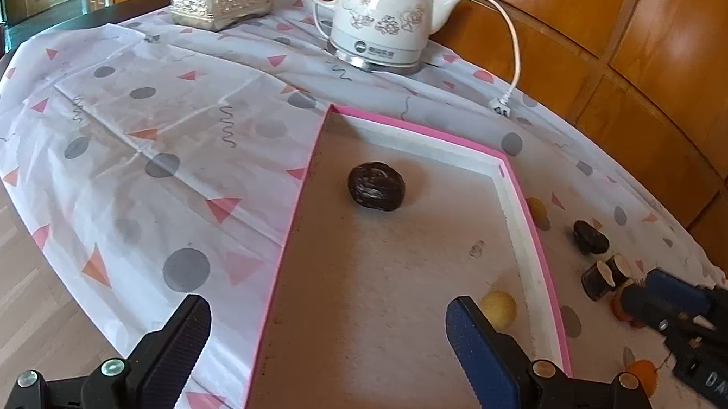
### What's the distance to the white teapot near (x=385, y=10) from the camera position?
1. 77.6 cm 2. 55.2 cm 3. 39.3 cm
3

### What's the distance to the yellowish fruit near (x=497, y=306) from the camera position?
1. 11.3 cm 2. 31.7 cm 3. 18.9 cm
3

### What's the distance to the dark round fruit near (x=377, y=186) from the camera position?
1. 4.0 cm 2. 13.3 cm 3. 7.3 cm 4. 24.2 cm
4

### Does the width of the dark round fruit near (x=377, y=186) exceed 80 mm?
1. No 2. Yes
1

